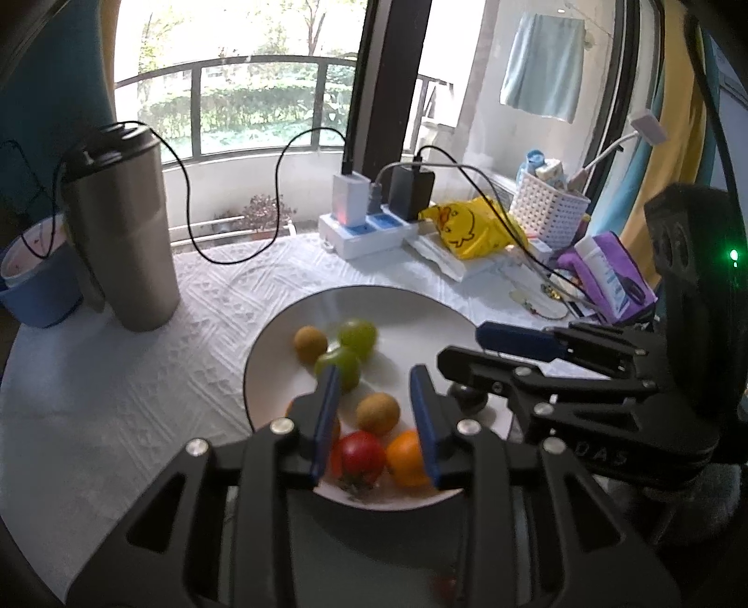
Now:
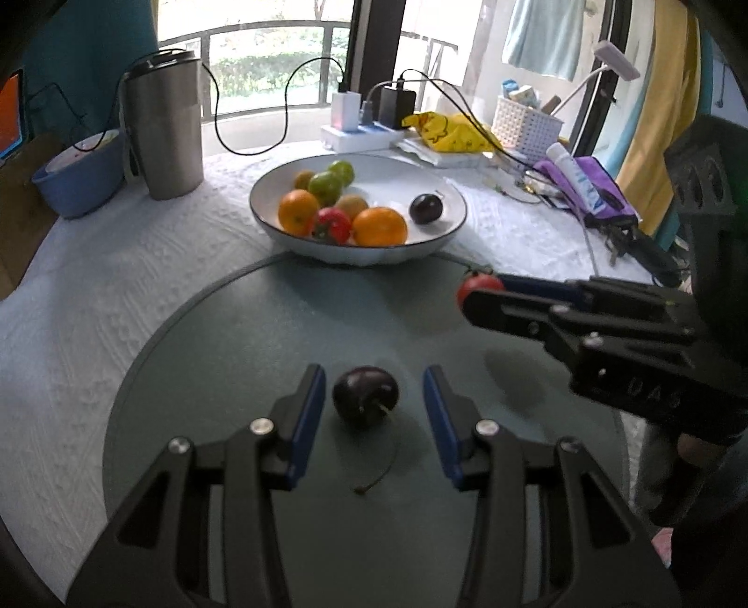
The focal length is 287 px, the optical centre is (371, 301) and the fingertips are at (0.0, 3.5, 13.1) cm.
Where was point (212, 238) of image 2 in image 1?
[204, 424]
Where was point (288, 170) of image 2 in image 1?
[288, 325]
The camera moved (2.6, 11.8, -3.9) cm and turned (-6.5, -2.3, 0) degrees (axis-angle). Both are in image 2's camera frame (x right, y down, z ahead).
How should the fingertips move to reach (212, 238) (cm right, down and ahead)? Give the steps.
In image 1: (204, 424)
Lens distortion: too large to triangulate
Estimated depth ≈ 20.8 cm
Right of the camera ≈ -13.1 cm
Down from the camera ≈ -5.3 cm
Offset = (right, down, depth) - fingertips = (-13.1, -5.3, 20.8) - (0.0, 3.5, 13.1) = (-13.1, -8.8, 7.7) cm
If I closed now, would that point be between the fingertips? no
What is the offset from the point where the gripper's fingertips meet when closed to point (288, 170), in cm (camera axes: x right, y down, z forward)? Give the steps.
In image 1: (288, 325)
Lens distortion: too large to triangulate
Estimated depth ≈ 24.8 cm
Right of the camera ≈ -8.0 cm
Down from the camera ≈ -12.6 cm
Offset = (right, down, depth) - fingertips = (-8.0, -12.6, 24.8) - (0.0, 3.5, 13.1) = (-8.0, -16.1, 11.7) cm
If I closed now, would that point be between the fingertips? no
